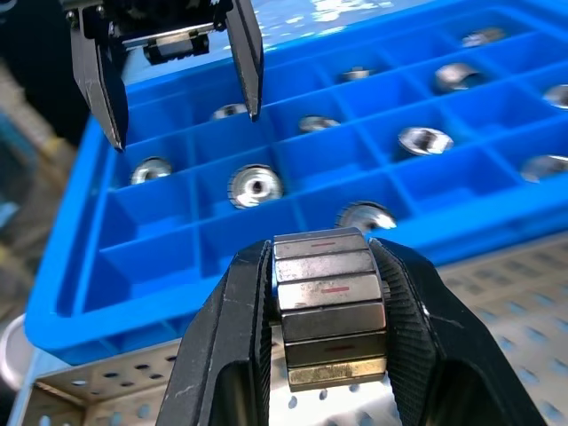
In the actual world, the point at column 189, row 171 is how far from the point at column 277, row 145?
5.9 cm
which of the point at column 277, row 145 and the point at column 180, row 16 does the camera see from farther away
The point at column 277, row 145
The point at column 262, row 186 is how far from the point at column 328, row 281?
14.2 cm
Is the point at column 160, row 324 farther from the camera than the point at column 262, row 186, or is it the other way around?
The point at column 262, row 186
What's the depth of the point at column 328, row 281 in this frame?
7.8 cm
